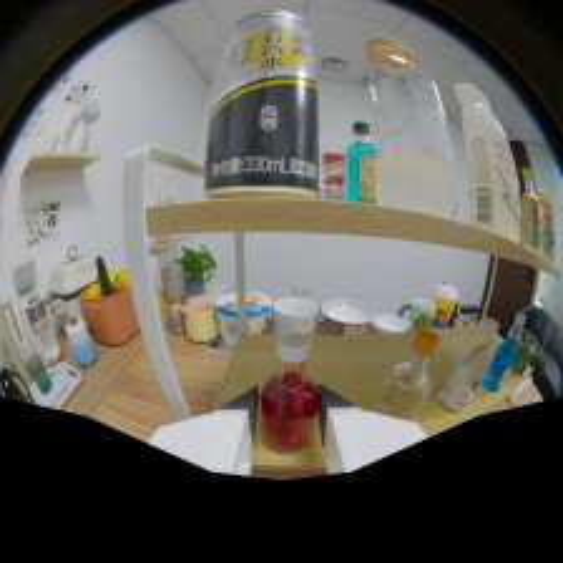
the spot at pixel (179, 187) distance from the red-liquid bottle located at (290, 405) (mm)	1746
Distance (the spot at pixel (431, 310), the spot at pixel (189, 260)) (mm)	1225
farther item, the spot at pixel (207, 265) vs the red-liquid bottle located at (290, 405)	spot at pixel (207, 265)
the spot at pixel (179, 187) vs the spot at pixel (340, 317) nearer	spot at pixel (340, 317)
